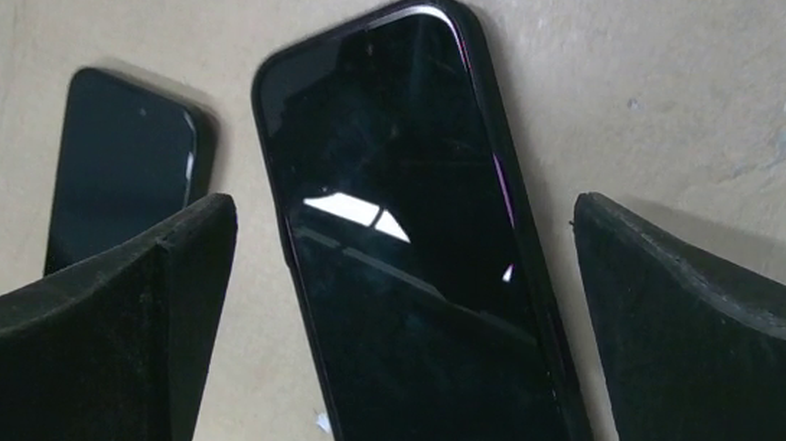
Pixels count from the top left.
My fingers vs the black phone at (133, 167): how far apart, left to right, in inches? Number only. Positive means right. -3.8
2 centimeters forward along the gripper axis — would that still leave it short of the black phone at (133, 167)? yes
